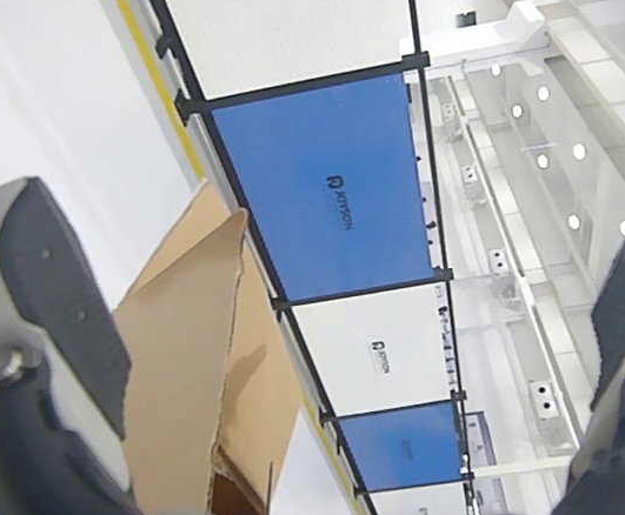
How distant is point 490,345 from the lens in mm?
6424

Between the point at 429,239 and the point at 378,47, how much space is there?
3.870ft

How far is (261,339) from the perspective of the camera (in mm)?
502

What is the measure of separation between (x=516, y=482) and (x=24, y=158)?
5.997 meters

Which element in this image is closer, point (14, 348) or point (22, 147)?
point (14, 348)

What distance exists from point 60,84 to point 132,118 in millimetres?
435

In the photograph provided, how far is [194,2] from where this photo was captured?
88.54 inches

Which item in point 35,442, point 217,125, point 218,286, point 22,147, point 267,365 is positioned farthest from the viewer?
point 217,125

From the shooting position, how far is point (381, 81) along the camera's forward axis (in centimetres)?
247.1

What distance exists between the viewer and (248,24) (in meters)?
2.304

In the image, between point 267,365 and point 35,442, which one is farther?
point 267,365

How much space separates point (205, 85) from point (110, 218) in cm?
91.6

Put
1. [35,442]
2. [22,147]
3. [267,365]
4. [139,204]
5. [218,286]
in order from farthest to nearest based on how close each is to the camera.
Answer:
1. [139,204]
2. [22,147]
3. [267,365]
4. [218,286]
5. [35,442]

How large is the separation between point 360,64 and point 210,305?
2353 mm

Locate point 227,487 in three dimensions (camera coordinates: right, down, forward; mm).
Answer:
(-73, 200, 516)

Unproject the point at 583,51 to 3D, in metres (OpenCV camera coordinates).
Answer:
(3.270, -2.481, 6.383)

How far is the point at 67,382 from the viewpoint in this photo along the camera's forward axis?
0.086 metres

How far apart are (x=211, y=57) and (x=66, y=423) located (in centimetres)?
253.6

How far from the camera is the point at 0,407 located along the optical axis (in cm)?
7.8

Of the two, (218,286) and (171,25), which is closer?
(218,286)

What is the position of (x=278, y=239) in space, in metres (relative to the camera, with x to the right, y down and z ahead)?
(-0.181, -0.105, 3.156)

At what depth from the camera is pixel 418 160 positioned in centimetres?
285.6

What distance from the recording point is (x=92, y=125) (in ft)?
6.099
